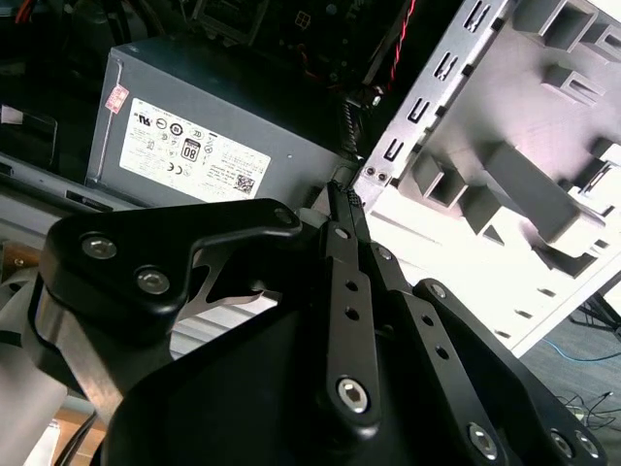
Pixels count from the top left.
In camera coordinates, the spot at pixel (406, 99) has a depth of 17.9 cm.
The spot at pixel (470, 160) sits 36.9 cm from the camera.
The spot at pixel (406, 99) and the spot at pixel (44, 371) are 16.8 cm apart.
Compared with the spot at pixel (560, 40), the spot at pixel (613, 128) is farther from the lens by 5.9 cm.
Measured from the camera, the spot at pixel (615, 221) is 40.4 cm away.
